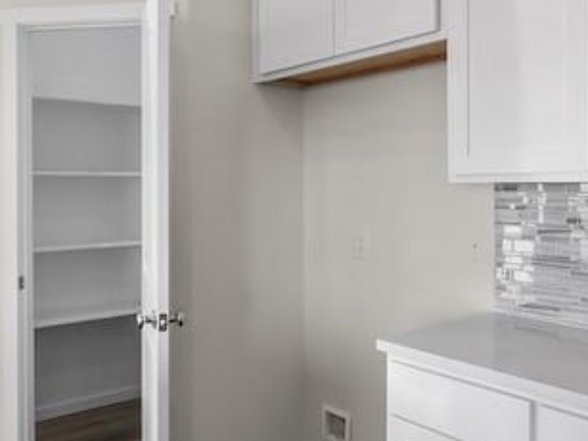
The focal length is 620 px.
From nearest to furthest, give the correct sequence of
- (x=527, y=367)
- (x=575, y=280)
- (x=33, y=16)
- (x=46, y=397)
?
1. (x=527, y=367)
2. (x=575, y=280)
3. (x=33, y=16)
4. (x=46, y=397)

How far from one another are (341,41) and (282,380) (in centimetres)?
150

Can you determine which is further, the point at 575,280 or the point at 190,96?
the point at 190,96

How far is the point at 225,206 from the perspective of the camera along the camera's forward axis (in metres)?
2.60

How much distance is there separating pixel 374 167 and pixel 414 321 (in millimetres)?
618

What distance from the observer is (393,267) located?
2.55 metres

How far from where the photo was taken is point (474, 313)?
2261mm

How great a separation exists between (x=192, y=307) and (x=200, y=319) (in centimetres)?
6

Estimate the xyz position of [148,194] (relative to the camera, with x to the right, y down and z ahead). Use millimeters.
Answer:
(-524, -93, 2176)

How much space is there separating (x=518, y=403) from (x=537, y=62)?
34.6 inches

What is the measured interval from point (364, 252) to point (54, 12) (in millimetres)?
1637

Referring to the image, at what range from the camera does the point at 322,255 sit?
282cm

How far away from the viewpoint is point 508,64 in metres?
1.80

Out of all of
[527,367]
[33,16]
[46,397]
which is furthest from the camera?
[46,397]

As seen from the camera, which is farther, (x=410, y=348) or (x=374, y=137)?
(x=374, y=137)

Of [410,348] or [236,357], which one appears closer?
[410,348]

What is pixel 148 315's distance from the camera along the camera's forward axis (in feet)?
6.81

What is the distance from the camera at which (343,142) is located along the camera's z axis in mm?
2683

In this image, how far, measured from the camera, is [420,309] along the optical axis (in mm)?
2464

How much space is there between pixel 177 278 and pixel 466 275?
109 centimetres

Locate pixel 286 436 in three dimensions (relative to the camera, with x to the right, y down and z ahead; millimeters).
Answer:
(-47, 962, 2866)

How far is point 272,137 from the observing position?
2746 mm

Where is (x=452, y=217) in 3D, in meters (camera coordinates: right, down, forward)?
(0.56, -0.01, 2.33)
